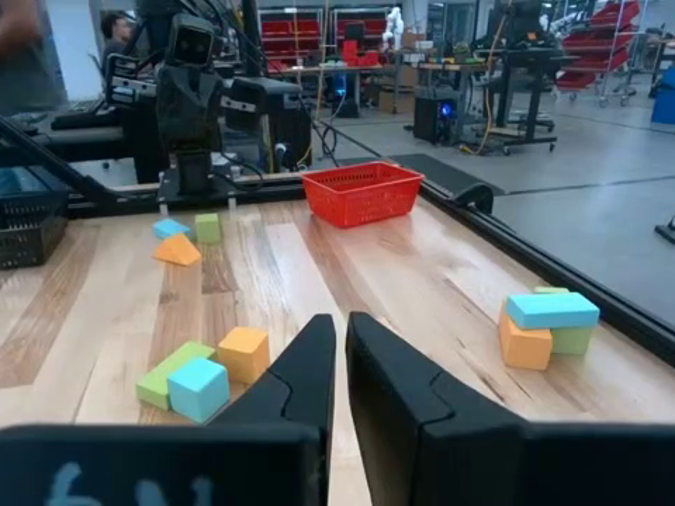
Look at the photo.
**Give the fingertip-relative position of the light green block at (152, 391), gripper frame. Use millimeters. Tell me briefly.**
114 mm left, 149 mm down and 175 mm forward.

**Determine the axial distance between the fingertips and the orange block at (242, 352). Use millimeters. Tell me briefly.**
Something like 197 mm.

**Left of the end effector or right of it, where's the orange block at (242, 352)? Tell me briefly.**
For the orange block at (242, 352), it's left.

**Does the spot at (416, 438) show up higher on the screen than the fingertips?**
No.

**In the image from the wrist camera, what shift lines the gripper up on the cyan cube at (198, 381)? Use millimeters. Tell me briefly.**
Move 78 mm left and 133 mm down to align with the cyan cube at (198, 381).

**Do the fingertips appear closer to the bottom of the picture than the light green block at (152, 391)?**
No.

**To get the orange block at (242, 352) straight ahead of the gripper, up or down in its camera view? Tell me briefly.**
Go down.

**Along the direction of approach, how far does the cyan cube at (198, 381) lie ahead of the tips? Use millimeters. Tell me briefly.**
165 mm.

